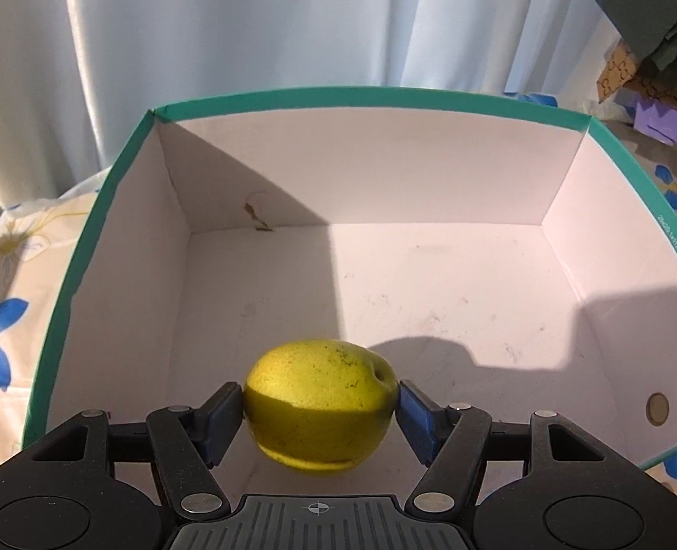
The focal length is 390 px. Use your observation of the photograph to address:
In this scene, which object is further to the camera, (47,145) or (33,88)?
(47,145)

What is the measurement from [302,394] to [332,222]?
17.4cm

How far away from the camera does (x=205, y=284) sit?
0.24m

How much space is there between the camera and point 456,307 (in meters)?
0.24

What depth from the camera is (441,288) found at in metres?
0.25

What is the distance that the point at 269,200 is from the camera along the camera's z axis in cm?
25.7

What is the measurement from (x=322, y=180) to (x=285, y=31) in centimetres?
19.7

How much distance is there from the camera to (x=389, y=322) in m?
0.23

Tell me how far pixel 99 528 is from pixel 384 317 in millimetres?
201

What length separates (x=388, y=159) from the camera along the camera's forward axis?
23.7cm

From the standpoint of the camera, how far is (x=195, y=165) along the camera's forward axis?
0.23 metres

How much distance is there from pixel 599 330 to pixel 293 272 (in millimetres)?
212

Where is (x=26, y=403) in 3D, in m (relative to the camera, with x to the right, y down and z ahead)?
(-0.201, 0.081, 0.186)

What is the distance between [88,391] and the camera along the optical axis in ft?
0.40

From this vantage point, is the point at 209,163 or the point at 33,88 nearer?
the point at 209,163

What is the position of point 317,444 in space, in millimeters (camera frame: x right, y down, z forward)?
(-6, 54, 119)

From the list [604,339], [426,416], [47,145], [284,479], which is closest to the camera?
[426,416]

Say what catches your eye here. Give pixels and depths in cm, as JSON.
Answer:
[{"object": "green apple", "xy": [320, 407], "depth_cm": 11.9}, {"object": "teal box", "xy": [115, 240], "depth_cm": 15.6}]
